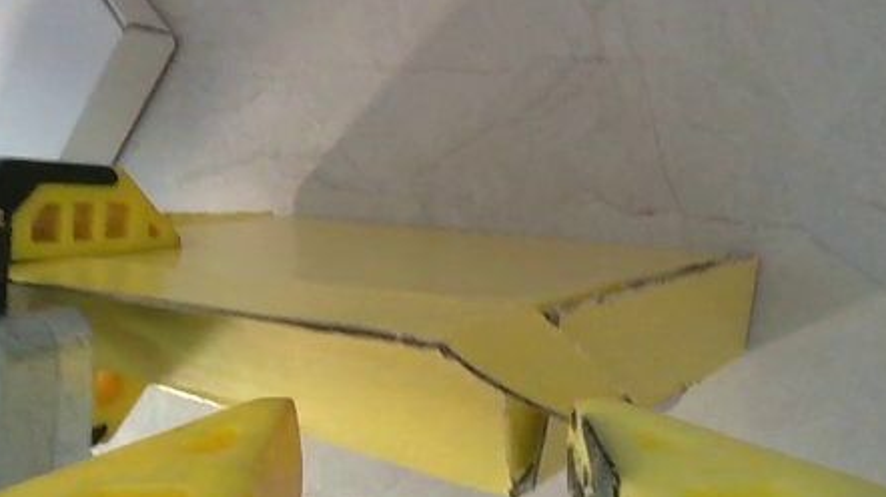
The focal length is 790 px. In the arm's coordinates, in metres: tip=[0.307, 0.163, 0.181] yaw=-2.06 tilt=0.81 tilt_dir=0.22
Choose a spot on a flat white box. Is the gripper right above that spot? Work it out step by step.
Flat white box: pixel (47, 53)
Where the gripper would land: (565, 389)
Gap right in the picture ≈ -0.352 m
Gap up in the picture ≈ 0.127 m
Picture right, in the arm's axes = (cos(yaw), sin(yaw)) = (cos(-2.06), sin(-2.06)) = (-0.470, -0.883)
Picture up, in the arm's axes = (-sin(yaw), cos(yaw)) = (0.883, -0.470)
Move = gap right · picture right + gap up · picture up = -0.352 · (-0.470, -0.883) + 0.127 · (0.883, -0.470) = (0.278, 0.251) m
New position = tip + move = (0.307, 0.163) + (0.278, 0.251) = (0.585, 0.414) m
Distance to move = √(0.278² + 0.251²) = 0.375 m
Lined up (within 0.02 m)? 0.375 ≥ 0.02, so no
